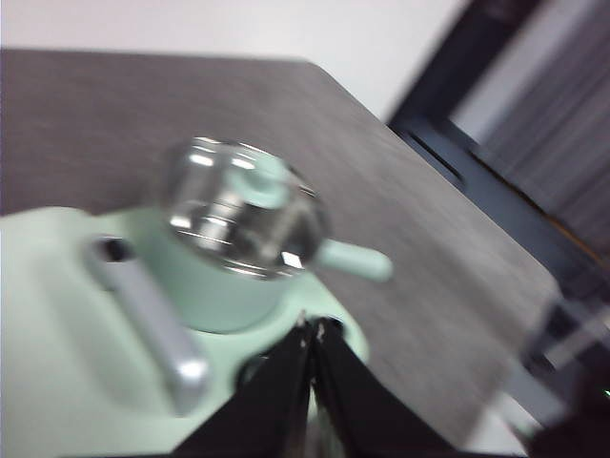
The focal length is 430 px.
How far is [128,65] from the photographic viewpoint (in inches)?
28.11

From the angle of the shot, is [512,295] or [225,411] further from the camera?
[512,295]

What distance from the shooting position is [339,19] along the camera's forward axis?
105.2 centimetres

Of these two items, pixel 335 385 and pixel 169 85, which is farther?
pixel 169 85

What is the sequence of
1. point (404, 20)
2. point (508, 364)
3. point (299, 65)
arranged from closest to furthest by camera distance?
point (508, 364) < point (299, 65) < point (404, 20)

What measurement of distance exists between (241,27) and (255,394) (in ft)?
3.003

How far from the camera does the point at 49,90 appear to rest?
583mm

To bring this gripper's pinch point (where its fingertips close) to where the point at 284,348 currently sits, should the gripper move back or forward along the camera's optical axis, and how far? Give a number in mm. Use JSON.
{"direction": "back", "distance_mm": 22}

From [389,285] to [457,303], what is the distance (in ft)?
0.405

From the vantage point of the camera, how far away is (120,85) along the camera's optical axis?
665 millimetres

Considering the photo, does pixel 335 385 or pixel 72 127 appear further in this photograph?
pixel 72 127

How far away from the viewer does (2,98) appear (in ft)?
1.750

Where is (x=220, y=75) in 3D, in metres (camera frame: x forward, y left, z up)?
(0.834, 0.176, 0.295)

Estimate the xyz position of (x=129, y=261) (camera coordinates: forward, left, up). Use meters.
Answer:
(0.301, 0.127, -0.022)

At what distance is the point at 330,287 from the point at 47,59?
1.710ft

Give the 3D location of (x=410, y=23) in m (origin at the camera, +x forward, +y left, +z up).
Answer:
(1.250, -0.281, 0.592)

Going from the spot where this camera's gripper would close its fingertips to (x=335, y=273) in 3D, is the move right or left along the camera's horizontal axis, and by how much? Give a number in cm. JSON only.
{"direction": "right", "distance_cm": 3.1}

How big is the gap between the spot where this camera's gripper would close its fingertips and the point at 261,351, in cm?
27.6

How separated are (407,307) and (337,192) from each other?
9.18 inches

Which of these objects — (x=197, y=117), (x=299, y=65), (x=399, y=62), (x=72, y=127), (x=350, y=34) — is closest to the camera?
(x=72, y=127)

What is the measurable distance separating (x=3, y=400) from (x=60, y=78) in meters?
0.509

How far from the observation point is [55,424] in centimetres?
25.2

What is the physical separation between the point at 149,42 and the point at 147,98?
0.151m

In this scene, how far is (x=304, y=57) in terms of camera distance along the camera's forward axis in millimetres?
1068

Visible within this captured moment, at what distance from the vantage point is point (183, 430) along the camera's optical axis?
279 mm

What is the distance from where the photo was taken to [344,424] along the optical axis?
0.076m

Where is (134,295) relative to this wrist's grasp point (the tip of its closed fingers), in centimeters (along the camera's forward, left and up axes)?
(16.8, 12.0, -1.4)
